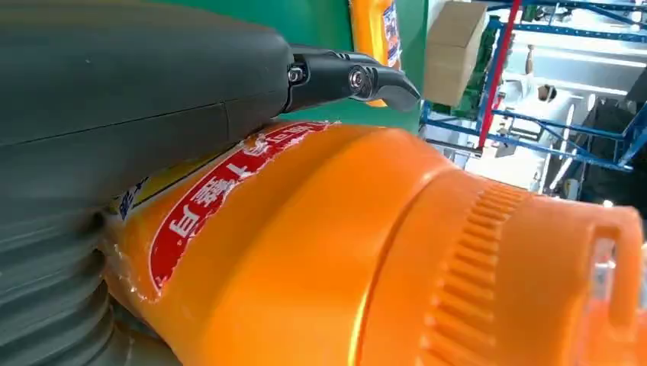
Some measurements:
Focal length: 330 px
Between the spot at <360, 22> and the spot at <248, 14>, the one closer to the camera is the spot at <248, 14>.
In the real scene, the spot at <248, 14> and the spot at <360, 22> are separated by 16.2 cm, point to point.
